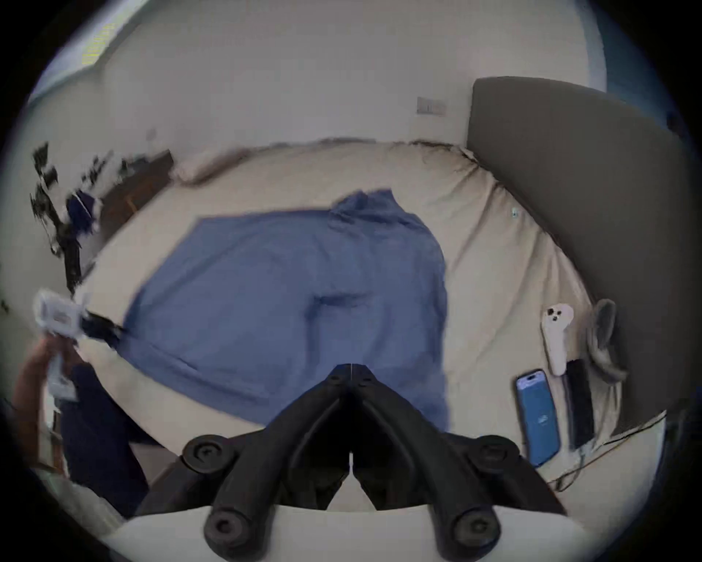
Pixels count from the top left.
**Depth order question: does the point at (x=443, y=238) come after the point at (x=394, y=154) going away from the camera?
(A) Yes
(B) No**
(B)

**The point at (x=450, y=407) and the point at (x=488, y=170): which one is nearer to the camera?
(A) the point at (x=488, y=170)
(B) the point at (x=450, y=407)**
(B)

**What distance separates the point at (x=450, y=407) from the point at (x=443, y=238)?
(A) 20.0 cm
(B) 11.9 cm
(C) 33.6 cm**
(C)

